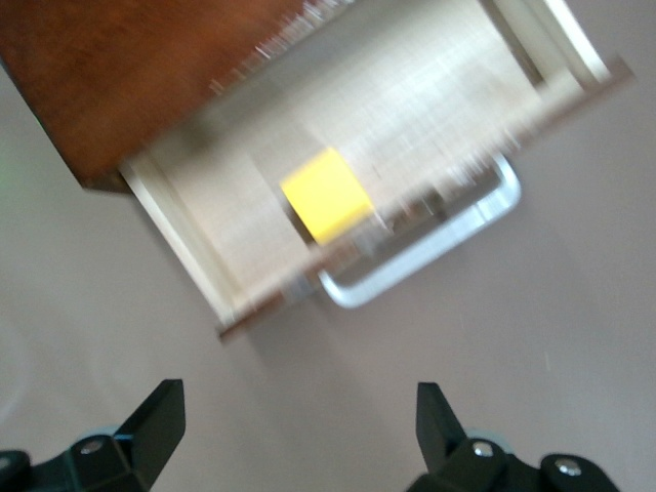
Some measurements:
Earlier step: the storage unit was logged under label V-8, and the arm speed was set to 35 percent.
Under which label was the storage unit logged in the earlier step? Label V-8.
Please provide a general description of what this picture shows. The picture shows an open wooden drawer with a silver handle and a yellow block inside it, resting on a grey surface, with two black gripper fingers at the bottom edge.
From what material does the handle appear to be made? The handle appears to be made of metal.
Along the viewing direction, how far away is the surface at (354, 137)? 32.6 centimeters
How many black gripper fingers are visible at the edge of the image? Two black gripper fingers are visible.
Where along the depth axis is the handle near (415, 264), counting from the camera? 30.1 centimeters
Quick one: depth of the yellow block near (325, 195)? 28.6 centimeters
